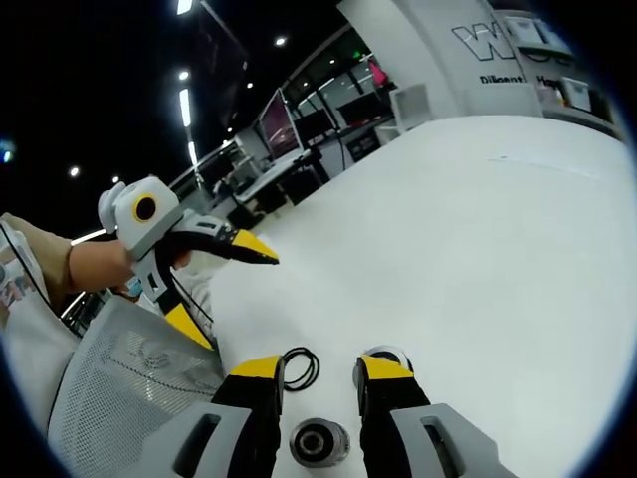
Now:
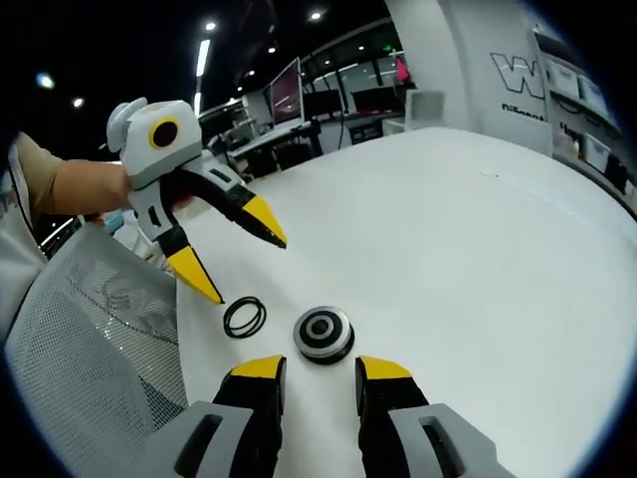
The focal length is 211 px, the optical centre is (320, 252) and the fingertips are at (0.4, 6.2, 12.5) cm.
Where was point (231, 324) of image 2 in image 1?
[286, 378]
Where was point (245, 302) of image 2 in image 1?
[294, 354]
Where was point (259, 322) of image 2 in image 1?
[313, 372]
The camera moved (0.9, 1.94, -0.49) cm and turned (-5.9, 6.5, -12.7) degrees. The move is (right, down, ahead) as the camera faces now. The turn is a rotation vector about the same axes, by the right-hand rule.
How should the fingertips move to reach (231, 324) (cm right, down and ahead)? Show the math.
In image 1: (286, 378)
Lens distortion: too large to triangulate
Depth ≈ 18.6 cm
Right of the camera ≈ -8.8 cm
Down from the camera ≈ 7.0 cm
Offset = (right, down, depth) − fingertips = (-8.8, 7.0, 18.6) − (0.4, 6.2, 12.5) = (-9.2, 0.8, 6.1) cm
Between the fingers? no
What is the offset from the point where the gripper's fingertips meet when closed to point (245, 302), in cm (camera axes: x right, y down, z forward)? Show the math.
In image 1: (294, 354)
Lens distortion: too large to triangulate
Depth ≈ 20.3 cm
Right of the camera ≈ -7.8 cm
Down from the camera ≈ 5.1 cm
Offset = (right, down, depth) − fingertips = (-7.8, 5.1, 20.3) − (0.4, 6.2, 12.5) = (-8.2, -1.1, 7.8) cm
Between the fingers? no
